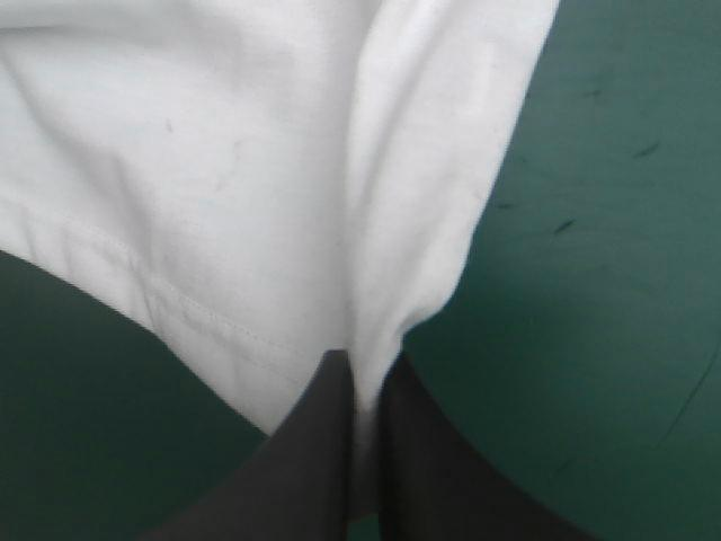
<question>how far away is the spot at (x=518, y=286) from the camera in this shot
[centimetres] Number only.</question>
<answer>17.0</answer>
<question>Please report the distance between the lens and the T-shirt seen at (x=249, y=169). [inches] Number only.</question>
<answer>6.7</answer>
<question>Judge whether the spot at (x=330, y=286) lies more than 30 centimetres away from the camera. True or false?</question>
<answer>false</answer>
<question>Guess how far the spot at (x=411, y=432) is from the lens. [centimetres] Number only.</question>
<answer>8.6</answer>
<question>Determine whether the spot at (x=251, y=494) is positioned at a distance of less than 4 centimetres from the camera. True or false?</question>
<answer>false</answer>
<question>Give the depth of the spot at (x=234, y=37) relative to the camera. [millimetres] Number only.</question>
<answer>161</answer>
